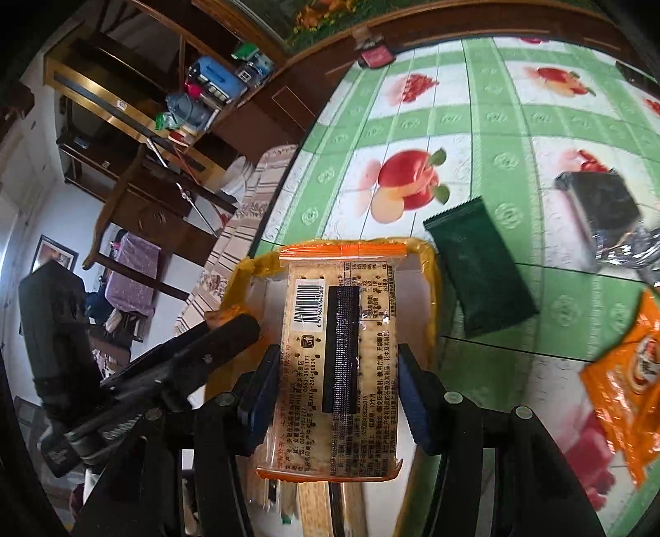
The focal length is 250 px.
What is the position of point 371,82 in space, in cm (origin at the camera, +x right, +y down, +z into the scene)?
(5.8, -34.0, 32.6)

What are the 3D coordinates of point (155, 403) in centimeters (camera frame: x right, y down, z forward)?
(-8.0, 5.3, 8.2)

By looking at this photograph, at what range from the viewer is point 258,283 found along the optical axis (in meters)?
0.25

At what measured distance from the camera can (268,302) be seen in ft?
0.80

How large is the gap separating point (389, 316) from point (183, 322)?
762 mm

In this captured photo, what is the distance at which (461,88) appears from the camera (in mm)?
217

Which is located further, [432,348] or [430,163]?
[430,163]

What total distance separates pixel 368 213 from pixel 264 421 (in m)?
0.20

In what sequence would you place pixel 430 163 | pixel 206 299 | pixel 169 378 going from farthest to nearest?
pixel 206 299
pixel 430 163
pixel 169 378

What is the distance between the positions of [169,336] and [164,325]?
28.2 cm

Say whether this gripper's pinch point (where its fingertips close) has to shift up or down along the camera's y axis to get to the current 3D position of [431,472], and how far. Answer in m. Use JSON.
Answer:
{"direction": "down", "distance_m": 0.088}

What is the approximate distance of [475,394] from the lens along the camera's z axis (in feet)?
0.43

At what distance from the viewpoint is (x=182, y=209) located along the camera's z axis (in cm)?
253.8

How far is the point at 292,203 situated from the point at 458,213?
193 millimetres

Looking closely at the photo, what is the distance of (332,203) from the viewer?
0.26 metres

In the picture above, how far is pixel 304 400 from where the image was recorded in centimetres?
10.1

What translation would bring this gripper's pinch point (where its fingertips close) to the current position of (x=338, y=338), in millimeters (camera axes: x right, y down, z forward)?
(0, -13, -18)

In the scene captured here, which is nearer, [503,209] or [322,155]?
[503,209]

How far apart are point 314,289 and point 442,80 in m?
0.34

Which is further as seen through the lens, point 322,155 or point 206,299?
point 206,299

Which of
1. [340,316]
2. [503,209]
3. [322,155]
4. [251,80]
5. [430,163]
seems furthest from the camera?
[251,80]

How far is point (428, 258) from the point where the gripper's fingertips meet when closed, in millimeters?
75

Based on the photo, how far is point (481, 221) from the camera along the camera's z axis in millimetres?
163

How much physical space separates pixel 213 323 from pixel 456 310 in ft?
0.61

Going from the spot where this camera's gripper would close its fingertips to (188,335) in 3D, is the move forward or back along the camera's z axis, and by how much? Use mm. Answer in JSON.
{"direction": "forward", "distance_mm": 51}

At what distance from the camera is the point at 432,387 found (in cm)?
8.2

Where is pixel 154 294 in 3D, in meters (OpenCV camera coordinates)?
(-2.535, 0.142, 2.856)
